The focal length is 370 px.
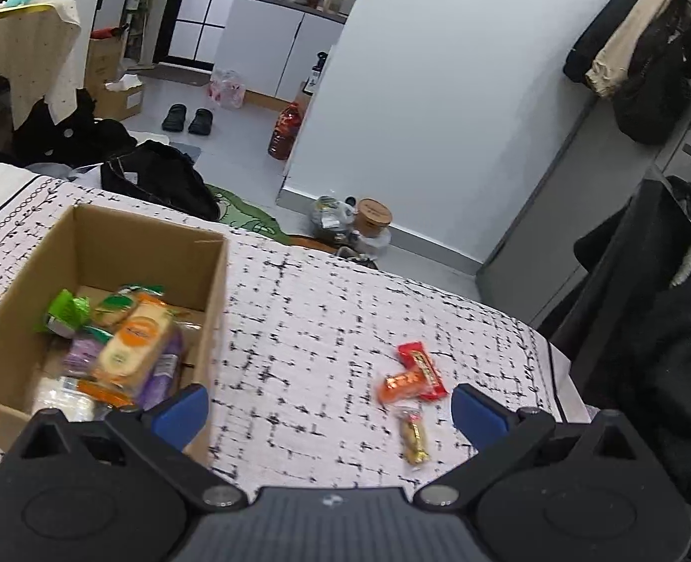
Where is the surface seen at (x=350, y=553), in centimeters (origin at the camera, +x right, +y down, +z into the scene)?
(0.1, 4.0, 4.4)

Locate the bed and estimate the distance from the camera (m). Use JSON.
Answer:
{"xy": [314, 314], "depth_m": 0.410}

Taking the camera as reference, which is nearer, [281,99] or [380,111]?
[380,111]

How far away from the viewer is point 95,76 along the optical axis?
133.2 cm

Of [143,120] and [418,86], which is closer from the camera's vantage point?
[418,86]

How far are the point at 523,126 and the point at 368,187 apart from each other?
663mm

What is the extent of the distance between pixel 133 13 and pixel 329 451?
3.223 meters

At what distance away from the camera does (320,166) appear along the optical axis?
1388 mm

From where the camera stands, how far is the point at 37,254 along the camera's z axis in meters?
0.212

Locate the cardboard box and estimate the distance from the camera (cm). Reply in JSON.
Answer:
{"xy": [100, 245], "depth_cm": 29.2}

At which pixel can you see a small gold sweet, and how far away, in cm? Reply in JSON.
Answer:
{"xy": [415, 436], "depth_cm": 31.9}

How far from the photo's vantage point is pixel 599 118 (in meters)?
1.040

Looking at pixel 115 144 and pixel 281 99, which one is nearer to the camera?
pixel 115 144

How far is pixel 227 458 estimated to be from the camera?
10.14 inches

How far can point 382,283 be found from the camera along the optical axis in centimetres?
48.6

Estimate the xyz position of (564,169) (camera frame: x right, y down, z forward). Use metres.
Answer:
(0.844, -0.433, 1.203)

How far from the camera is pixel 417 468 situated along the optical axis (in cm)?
30.9

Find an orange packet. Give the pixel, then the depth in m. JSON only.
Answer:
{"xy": [399, 385], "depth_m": 0.344}

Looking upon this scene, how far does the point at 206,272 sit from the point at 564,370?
48.9cm

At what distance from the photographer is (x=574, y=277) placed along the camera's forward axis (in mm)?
1033

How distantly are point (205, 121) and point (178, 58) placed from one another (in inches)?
59.58

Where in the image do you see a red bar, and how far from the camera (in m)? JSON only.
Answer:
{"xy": [425, 365], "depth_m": 0.384}
